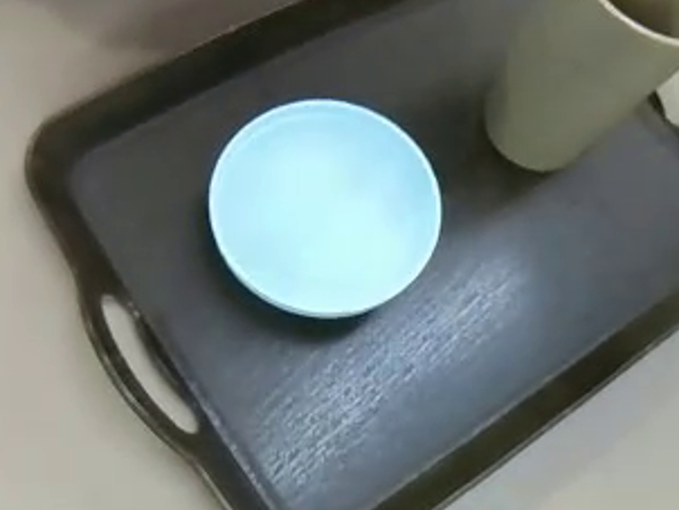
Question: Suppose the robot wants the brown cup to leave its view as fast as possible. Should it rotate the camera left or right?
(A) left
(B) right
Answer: (A)

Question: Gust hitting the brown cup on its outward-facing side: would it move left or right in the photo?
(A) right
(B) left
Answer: (B)

